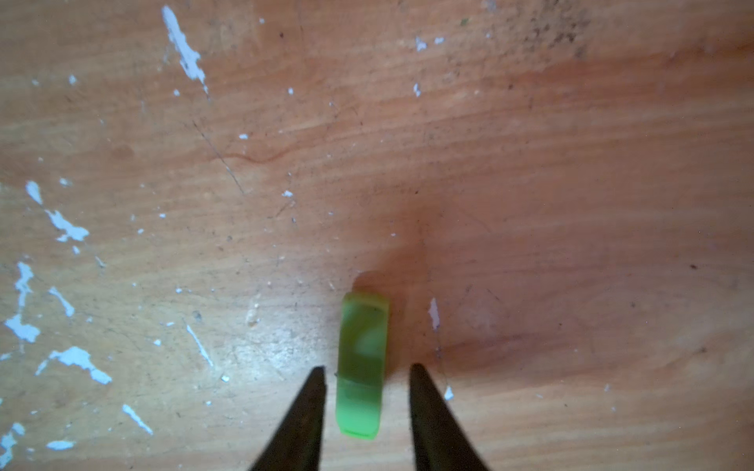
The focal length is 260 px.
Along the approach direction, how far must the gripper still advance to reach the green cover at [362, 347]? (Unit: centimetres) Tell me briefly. 1.1 cm along the approach axis.
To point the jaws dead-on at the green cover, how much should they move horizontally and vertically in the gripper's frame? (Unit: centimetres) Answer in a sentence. Move 0.3 cm to the left and 0.3 cm up to align with the green cover.
